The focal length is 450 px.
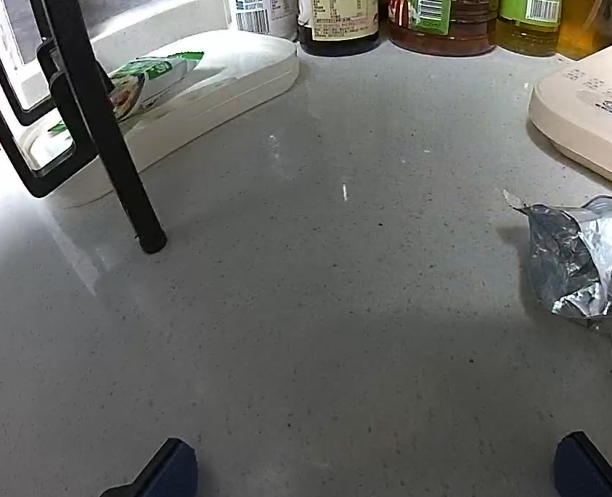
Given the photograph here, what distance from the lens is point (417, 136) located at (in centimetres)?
21.3

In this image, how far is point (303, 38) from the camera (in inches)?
12.04

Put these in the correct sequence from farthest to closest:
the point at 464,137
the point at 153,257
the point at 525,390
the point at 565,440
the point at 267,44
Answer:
the point at 267,44 > the point at 464,137 > the point at 153,257 > the point at 525,390 > the point at 565,440

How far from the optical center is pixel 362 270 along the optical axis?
155 mm

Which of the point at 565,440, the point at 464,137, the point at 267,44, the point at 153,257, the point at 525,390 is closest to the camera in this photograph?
the point at 565,440

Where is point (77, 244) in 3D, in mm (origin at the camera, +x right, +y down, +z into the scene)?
(-108, -5, 192)

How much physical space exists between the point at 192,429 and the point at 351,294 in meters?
0.067

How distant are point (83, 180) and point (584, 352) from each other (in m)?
0.228

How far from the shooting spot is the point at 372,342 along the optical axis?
13.4cm

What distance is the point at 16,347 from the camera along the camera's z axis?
0.154 metres

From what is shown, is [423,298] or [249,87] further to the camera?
[249,87]

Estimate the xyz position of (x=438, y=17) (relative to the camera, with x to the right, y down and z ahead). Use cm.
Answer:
(8.3, -16.2, 26.9)

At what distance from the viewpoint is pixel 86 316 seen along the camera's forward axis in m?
0.159

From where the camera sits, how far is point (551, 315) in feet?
0.427

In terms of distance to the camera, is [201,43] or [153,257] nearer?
[153,257]

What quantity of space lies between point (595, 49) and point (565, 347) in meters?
0.285

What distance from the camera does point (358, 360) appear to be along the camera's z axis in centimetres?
13.0

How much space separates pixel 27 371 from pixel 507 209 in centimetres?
20.1

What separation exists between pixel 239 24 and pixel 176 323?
255 millimetres

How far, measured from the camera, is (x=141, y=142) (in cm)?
21.8

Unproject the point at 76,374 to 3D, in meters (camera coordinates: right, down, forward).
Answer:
(-0.084, 0.041, 0.141)

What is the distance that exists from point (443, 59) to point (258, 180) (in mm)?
178

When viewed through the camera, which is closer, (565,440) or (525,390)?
(565,440)
